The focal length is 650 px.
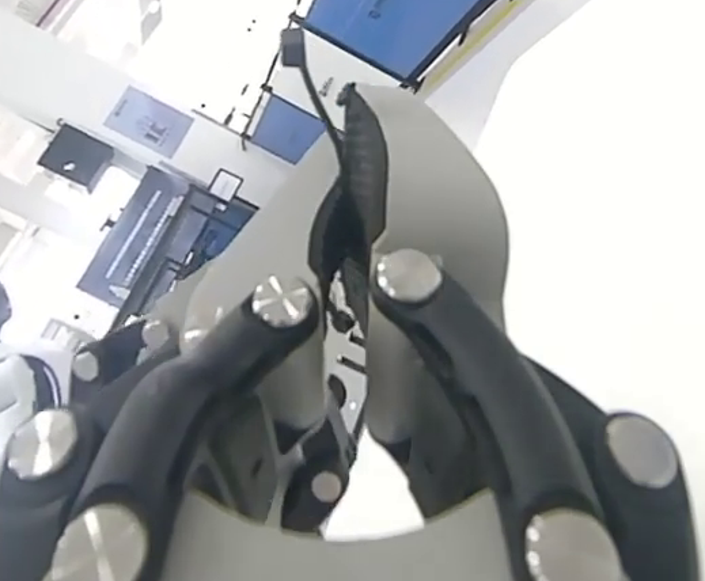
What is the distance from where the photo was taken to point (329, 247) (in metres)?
0.127

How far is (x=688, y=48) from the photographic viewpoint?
367 mm

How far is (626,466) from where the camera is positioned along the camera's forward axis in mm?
79

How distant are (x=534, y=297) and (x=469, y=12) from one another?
303.6 centimetres

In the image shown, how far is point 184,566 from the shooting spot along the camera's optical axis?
7.1 centimetres

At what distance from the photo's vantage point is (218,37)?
6.195 m

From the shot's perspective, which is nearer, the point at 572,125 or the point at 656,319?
the point at 656,319

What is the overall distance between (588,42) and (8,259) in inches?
290.50

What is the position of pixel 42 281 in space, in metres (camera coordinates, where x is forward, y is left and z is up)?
(6.470, 3.151, 0.166)

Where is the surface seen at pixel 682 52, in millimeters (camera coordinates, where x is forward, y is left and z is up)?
(371, -219, 157)

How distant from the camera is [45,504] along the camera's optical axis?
0.078m

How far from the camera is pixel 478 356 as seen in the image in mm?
88

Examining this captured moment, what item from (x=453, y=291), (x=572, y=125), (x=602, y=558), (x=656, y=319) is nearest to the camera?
(x=602, y=558)

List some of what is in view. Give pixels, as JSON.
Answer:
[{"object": "black zip tie", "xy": [310, 87]}]

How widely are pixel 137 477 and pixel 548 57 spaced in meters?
0.612

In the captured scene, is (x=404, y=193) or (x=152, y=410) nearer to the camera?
(x=152, y=410)

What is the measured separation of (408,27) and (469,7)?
0.440 m

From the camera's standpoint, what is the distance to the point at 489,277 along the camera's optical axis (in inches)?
4.30
